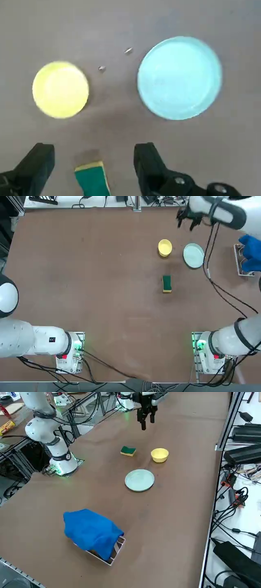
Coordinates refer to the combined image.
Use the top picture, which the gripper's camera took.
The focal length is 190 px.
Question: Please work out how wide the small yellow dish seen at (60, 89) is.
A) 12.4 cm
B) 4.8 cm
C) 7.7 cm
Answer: A

